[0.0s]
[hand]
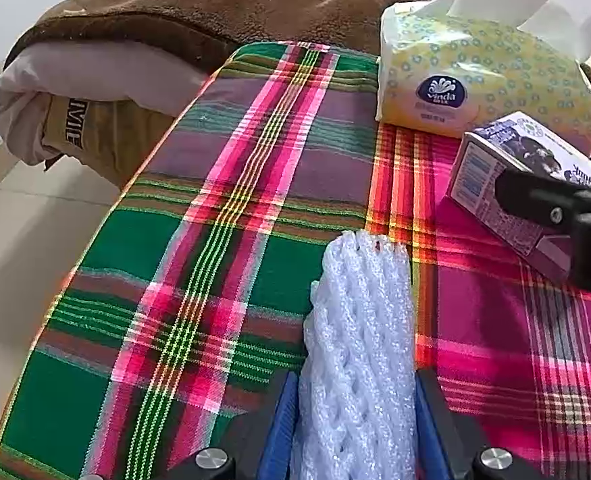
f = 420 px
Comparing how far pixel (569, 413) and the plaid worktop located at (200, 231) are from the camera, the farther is the plaid worktop located at (200, 231).
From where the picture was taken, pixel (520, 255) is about 0.158 meters away.
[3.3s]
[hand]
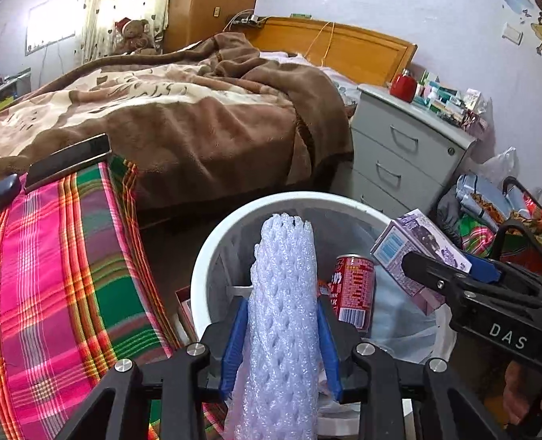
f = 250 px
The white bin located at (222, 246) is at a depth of 0.212 meters.
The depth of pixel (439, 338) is 0.163 meters.
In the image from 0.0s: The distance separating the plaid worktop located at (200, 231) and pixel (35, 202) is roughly 1.012 meters.
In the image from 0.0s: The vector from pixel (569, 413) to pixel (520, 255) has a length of 0.071 meters.
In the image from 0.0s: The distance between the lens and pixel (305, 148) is 0.204 meters.
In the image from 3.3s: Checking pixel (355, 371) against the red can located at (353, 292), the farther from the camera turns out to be the red can located at (353, 292).
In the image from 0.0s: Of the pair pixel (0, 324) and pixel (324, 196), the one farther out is pixel (0, 324).
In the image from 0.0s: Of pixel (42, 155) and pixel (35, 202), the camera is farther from pixel (35, 202).
